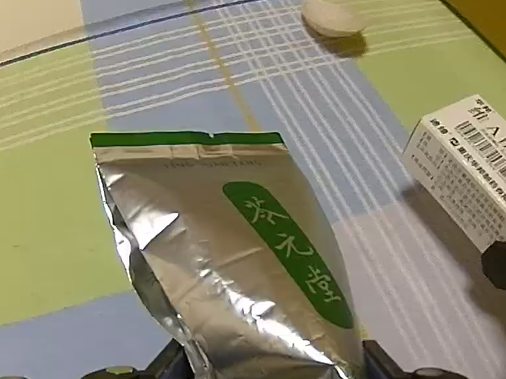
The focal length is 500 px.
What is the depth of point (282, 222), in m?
0.148
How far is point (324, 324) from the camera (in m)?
0.128
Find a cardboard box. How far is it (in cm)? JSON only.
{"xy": [492, 182], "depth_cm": 17.4}
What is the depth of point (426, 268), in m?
0.215
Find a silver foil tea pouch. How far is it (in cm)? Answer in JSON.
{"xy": [225, 240], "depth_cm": 13.7}
